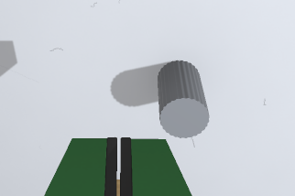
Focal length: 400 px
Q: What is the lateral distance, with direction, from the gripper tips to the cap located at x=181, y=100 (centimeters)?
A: Just about 2.1 cm right.
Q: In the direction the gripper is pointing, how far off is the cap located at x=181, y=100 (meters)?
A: 0.041 m from the fingertips.
